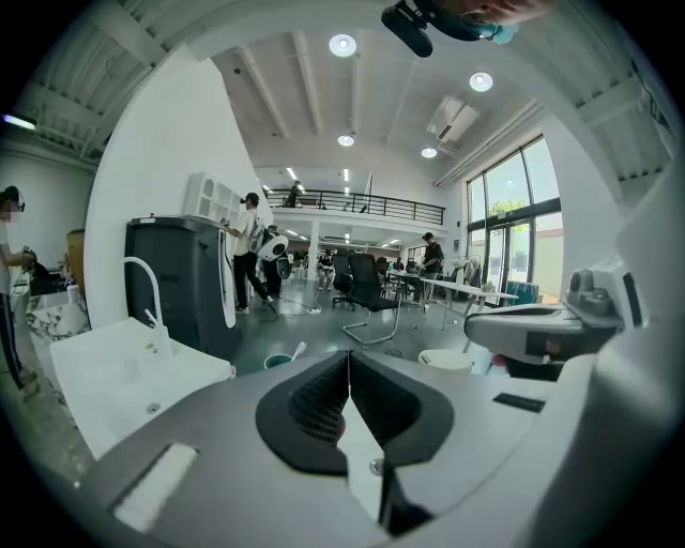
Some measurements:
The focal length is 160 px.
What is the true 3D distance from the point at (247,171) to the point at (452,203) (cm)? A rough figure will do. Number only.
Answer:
602
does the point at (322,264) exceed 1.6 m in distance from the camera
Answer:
yep
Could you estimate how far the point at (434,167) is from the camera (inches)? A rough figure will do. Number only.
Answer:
188
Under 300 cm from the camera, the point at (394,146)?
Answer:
nope
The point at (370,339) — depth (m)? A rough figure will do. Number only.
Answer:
1.62
